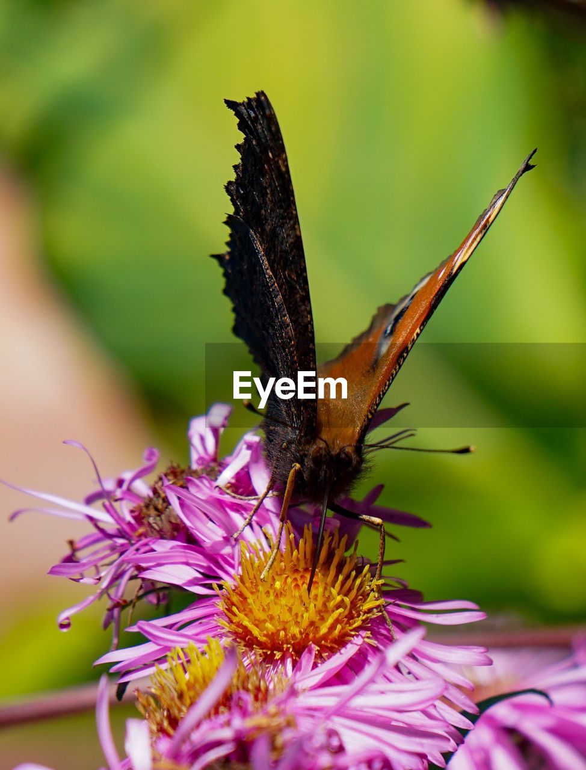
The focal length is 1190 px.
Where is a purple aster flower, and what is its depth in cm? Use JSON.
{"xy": [316, 624], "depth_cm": 9.0}
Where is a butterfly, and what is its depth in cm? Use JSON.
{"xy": [289, 337], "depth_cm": 9.7}
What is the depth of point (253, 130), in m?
0.092
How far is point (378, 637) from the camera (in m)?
0.092
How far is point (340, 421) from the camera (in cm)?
9.8
